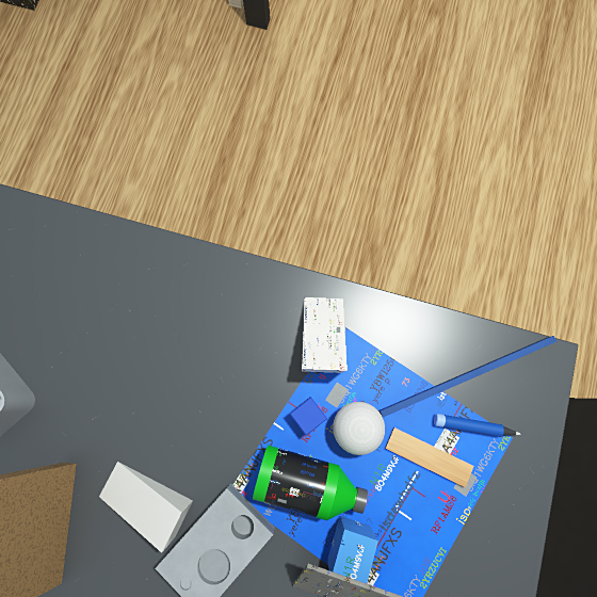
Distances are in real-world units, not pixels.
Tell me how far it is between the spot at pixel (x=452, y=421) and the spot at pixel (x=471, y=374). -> approximately 2.7 inches
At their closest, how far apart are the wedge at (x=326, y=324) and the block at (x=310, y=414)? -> approximately 1.4 inches
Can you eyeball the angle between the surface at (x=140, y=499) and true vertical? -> approximately 62 deg
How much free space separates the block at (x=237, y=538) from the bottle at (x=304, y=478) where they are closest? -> approximately 0.5 inches
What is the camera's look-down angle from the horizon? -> approximately 79 deg
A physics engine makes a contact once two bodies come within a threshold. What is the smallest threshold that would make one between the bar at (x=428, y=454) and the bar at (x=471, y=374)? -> approximately 0.8 inches
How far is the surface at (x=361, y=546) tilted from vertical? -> approximately 90 deg
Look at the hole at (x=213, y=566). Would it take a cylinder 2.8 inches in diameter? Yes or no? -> no
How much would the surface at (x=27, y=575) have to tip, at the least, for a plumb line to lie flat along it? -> approximately 12 deg
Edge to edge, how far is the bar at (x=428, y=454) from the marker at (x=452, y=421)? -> approximately 1.0 inches
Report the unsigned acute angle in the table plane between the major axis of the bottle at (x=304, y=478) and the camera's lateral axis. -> approximately 15 deg
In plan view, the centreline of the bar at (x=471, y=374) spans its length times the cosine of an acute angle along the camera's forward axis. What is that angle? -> approximately 67 deg
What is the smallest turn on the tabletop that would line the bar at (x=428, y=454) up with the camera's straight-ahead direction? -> approximately 65 deg
